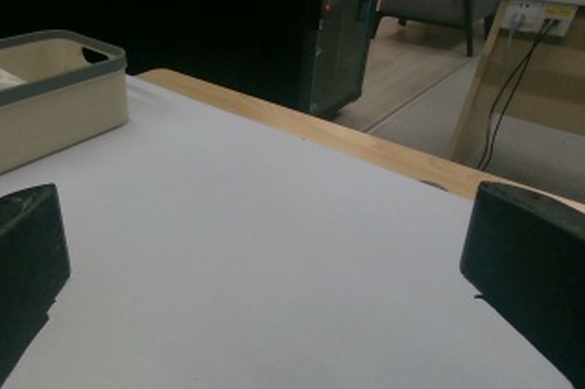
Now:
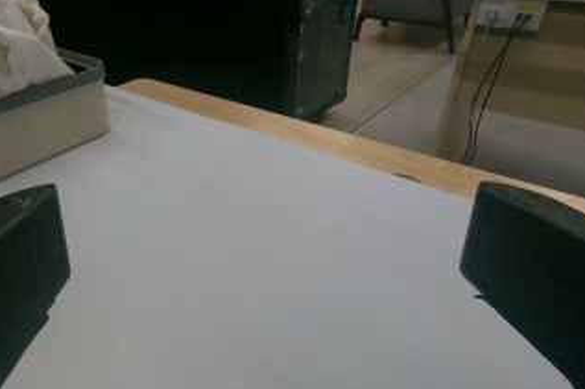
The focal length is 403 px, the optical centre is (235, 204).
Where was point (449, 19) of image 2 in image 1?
[469, 20]
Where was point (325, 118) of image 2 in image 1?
[339, 116]
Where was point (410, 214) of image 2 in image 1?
[438, 224]
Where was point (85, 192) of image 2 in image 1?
[103, 184]
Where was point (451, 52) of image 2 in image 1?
[469, 54]
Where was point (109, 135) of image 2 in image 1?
[128, 126]
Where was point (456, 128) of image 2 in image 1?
[473, 132]
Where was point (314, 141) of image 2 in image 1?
[336, 141]
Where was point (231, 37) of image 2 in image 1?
[248, 30]
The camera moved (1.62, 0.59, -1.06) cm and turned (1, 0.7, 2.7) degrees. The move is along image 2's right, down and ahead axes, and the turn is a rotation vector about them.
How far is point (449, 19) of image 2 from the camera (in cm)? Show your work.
Same point in image 1: (469, 20)
Lens distortion: small
Without the rotation = (469, 20) rotated by (-1, -0.7, -2.7) degrees = (452, 19)
Parallax in x = 452 − 449 = 3 px, too small to triangulate
Depth ≈ 290.4 cm
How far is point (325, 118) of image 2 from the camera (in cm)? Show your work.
Same point in image 1: (339, 116)
Lens distortion: small
Without the rotation = (339, 116) rotated by (-1, -0.7, -2.7) degrees = (329, 119)
Parallax in x = 329 − 325 = 4 px, too small to triangulate
Depth ≈ 219.8 cm
